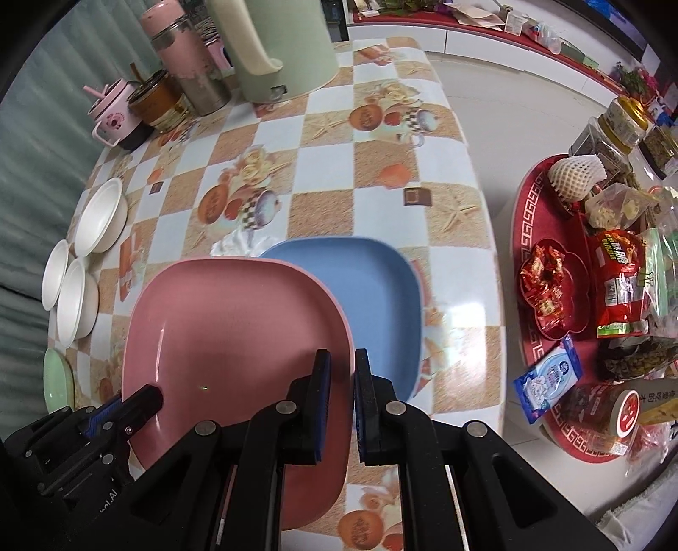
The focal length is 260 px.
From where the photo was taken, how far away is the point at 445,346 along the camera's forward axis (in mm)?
184

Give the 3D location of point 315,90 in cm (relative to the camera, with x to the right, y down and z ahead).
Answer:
(-3.6, -28.0, 28.9)

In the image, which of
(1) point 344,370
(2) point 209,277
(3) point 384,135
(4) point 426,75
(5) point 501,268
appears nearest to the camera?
(1) point 344,370

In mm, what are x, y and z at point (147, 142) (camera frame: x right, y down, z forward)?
(-370, -280, 334)

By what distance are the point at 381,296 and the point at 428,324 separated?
4.2 cm

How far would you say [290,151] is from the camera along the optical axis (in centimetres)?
26.1

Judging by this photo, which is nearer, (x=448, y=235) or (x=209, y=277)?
(x=209, y=277)

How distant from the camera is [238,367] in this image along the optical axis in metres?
0.13

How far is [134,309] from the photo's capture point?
0.12 metres

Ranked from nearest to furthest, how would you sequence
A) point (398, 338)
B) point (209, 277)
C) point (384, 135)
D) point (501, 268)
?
point (209, 277) → point (398, 338) → point (384, 135) → point (501, 268)

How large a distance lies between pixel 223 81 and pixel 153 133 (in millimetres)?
186

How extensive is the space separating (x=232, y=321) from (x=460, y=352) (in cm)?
16.2

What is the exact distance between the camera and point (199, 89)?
265 mm

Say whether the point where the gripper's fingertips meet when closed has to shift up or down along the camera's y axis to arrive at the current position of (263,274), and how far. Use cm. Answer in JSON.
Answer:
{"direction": "up", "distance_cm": 4.4}

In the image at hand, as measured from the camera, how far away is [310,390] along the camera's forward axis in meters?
0.09

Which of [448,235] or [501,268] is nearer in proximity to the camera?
[448,235]

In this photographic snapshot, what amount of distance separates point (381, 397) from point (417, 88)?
35.9 cm

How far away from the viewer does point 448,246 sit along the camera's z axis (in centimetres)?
20.3

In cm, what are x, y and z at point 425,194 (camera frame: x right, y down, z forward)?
(7.6, -8.7, 21.8)

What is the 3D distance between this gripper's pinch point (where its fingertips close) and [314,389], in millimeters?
42

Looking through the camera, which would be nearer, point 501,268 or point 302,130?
point 302,130

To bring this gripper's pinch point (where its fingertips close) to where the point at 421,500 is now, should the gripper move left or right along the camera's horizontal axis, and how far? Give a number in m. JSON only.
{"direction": "right", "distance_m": 0.016}

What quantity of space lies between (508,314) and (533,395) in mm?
151

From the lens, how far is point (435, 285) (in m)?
0.20

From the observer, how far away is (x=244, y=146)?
27.6 cm

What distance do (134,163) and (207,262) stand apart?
41.3 centimetres

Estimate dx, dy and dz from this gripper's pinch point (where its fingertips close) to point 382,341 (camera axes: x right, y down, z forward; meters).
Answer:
(0.029, 0.002, 0.062)
